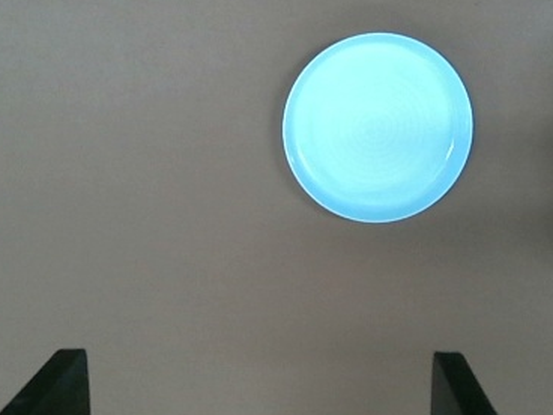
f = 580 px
(1) Q: lateral offset of the blue plate at (376,127) from the end effector's fingertips. (in centimetres) Reply in plain English.
Solution: The lateral offset of the blue plate at (376,127) from the gripper fingertips is 8.9 centimetres to the right.
(2) Determine if the end effector, advanced 20 centimetres along its pointing direction, would still be short of the blue plate at (376,127).
Solution: Yep
